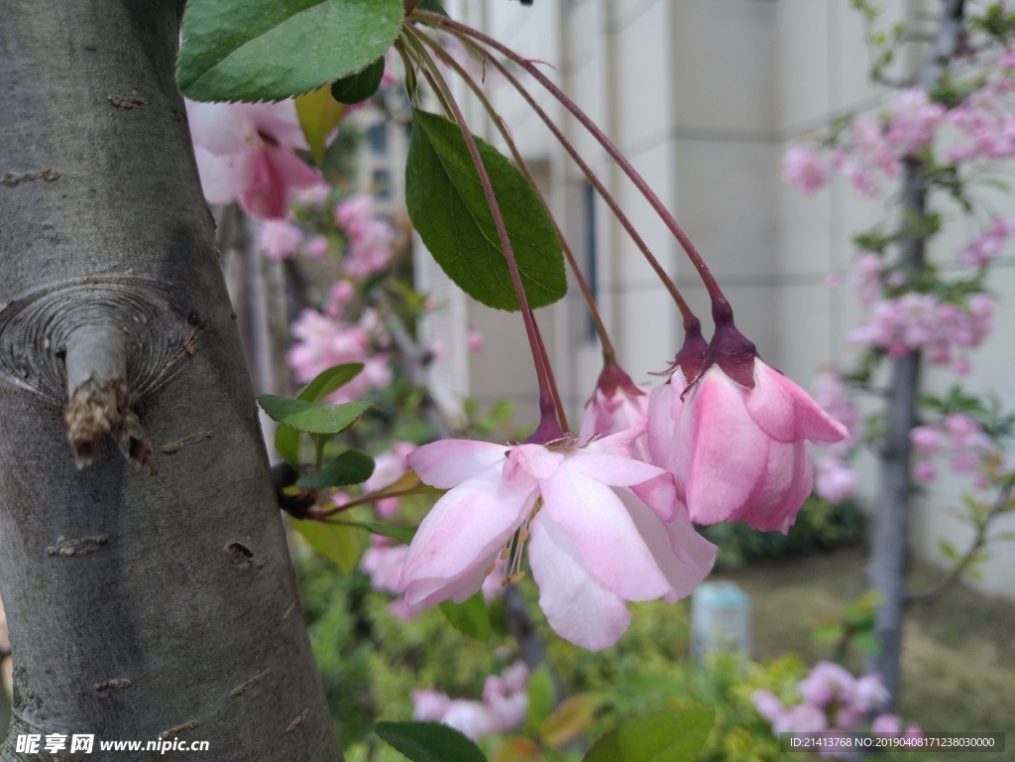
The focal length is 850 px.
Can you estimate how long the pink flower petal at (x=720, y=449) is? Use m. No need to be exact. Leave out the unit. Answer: 0.02
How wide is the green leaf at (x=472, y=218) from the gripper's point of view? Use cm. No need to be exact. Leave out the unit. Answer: 2
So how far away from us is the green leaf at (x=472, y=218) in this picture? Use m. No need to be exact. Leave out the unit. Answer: 0.13
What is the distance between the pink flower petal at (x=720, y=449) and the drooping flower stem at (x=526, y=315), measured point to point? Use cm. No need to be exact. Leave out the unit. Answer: 3
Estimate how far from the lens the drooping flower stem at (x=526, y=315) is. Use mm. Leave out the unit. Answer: 111
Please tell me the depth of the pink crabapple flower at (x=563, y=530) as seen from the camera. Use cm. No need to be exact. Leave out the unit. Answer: 10
